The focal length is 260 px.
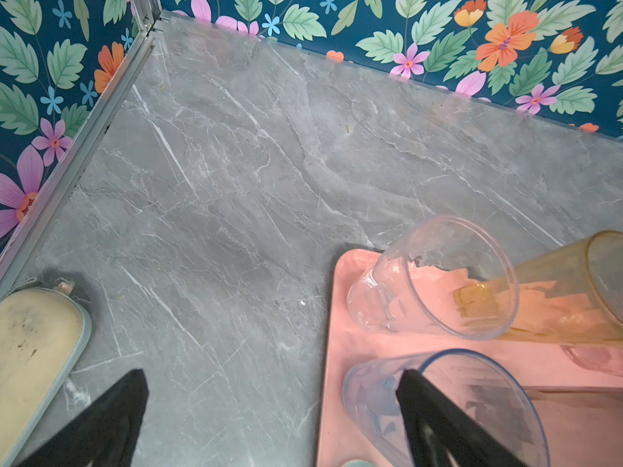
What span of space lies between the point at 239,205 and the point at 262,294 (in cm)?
11.0

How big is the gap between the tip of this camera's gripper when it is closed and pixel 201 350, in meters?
0.200

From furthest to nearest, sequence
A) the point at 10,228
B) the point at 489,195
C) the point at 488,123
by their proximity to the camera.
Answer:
1. the point at 488,123
2. the point at 489,195
3. the point at 10,228

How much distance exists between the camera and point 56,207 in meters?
0.273

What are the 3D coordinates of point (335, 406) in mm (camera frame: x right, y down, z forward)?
(22, 165, 269)

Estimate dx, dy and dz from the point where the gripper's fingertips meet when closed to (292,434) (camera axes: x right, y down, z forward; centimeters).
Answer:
(-0.7, 13.1, 15.7)

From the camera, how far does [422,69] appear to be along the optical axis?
50.5cm

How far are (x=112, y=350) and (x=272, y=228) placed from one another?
206 mm

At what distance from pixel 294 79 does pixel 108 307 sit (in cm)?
40.7

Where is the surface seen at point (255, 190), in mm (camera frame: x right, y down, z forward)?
(-76, -54, 339)

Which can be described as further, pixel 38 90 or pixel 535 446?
pixel 38 90

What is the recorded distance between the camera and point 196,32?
42.7 centimetres

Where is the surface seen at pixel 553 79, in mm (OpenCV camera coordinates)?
(408, -246, 507)

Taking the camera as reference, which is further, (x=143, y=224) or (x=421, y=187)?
(x=421, y=187)

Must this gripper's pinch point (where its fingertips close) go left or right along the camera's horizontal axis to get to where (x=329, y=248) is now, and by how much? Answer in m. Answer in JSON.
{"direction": "right", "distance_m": 0.033}

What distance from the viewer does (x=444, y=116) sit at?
0.485 m

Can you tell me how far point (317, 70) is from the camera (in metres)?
0.458

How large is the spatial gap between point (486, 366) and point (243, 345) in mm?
203

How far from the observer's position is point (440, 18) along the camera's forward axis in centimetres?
44.3

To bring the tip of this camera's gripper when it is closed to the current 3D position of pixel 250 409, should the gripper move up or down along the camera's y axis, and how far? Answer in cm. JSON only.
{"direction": "down", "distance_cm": 11.1}

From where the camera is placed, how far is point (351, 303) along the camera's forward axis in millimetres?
301

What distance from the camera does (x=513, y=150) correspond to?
48.7 centimetres

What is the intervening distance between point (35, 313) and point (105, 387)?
8.8 centimetres

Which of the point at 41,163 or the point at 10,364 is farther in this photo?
the point at 41,163

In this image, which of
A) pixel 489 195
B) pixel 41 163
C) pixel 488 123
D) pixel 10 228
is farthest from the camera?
pixel 488 123

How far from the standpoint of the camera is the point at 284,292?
0.981ft

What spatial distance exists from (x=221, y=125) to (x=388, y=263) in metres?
0.295
